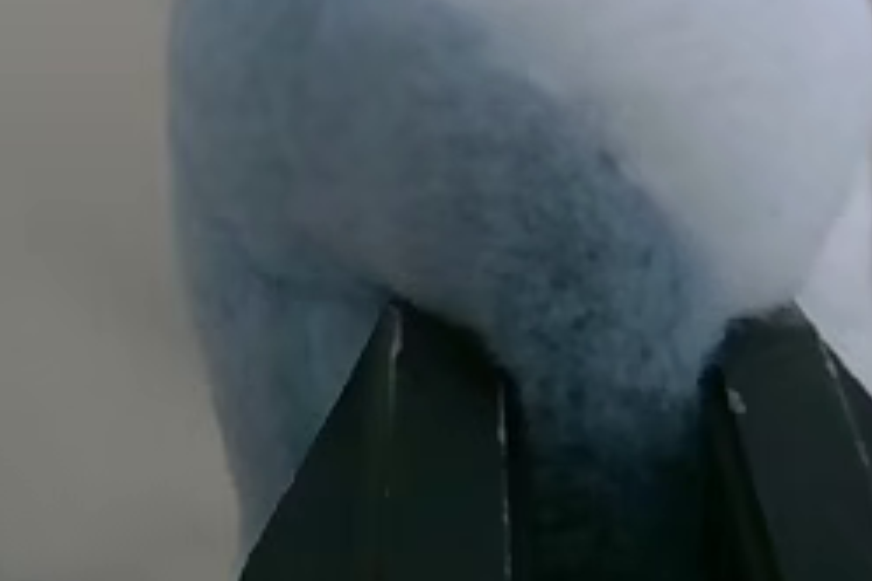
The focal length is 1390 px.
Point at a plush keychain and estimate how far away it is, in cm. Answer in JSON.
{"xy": [523, 47], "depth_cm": 7.7}
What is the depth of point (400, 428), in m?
0.070
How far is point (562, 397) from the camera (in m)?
0.074
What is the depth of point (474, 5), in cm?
7.8
